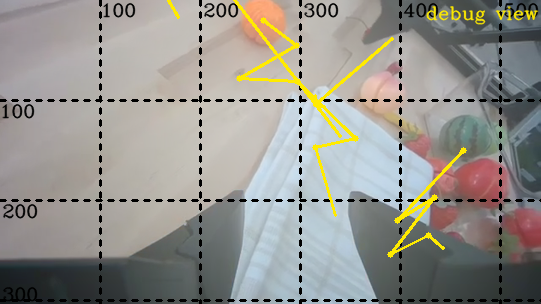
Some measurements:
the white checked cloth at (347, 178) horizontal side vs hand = Right.
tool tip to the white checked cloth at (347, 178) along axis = 0.130m.
